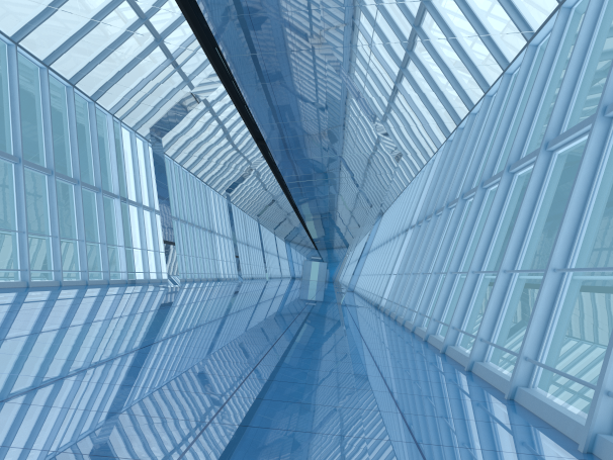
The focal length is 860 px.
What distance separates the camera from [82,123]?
38.7 metres

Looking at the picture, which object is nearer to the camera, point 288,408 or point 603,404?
point 603,404

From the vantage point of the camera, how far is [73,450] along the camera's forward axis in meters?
3.74

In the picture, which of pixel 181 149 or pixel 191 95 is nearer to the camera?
pixel 191 95

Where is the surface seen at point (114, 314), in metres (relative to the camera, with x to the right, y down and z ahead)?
(-2.39, 0.98, 11.79)

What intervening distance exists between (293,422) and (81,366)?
202cm

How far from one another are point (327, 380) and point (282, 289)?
3125cm

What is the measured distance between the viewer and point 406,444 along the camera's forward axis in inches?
179

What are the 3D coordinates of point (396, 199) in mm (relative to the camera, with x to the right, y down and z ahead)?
(2577, -866, 25386)

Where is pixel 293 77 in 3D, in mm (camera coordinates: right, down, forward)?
(-231, -2452, 14067)

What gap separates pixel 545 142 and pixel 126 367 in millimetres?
4723

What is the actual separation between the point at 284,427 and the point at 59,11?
962 centimetres

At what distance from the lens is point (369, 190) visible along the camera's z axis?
3590cm

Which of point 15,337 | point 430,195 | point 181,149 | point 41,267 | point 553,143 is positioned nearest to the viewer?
point 15,337

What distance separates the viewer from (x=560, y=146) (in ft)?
27.9

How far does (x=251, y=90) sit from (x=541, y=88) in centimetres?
564

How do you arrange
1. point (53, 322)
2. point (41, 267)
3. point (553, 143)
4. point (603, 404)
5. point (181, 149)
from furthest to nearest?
point (41, 267), point (181, 149), point (53, 322), point (553, 143), point (603, 404)

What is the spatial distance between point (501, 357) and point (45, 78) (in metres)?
11.4

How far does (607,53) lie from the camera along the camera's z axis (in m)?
27.9

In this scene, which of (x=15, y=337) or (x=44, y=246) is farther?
(x=44, y=246)

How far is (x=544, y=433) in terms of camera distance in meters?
5.32

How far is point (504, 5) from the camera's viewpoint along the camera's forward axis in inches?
425

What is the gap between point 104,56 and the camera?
1532cm
